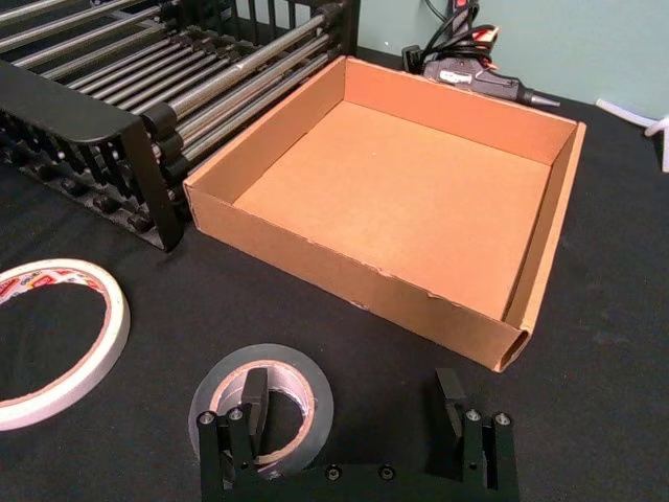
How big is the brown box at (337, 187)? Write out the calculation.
Physical span: about 20.1 cm
Edges: (218, 152), (554, 251)
Span in the image = sqrt((554 - 218)^2 + (251 - 152)^2) = 350 px
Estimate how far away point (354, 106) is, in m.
0.372
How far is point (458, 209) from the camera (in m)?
0.286
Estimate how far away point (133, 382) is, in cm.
20.0
